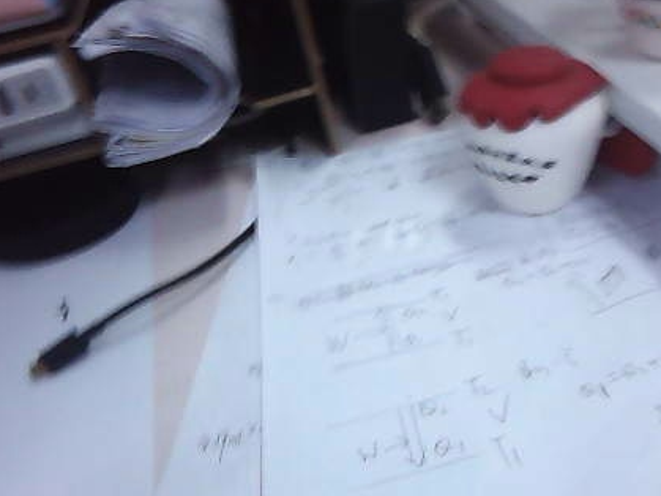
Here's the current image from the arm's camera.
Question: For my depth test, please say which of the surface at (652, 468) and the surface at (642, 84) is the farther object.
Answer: the surface at (642, 84)

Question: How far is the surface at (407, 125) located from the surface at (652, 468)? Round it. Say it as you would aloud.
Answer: twenty-nine centimetres

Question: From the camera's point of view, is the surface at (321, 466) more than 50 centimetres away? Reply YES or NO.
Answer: NO

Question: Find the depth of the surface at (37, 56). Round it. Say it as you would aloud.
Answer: forty centimetres

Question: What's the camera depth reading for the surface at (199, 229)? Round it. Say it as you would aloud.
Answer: forty-two centimetres

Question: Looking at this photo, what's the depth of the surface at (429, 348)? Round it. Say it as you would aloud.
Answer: thirty centimetres

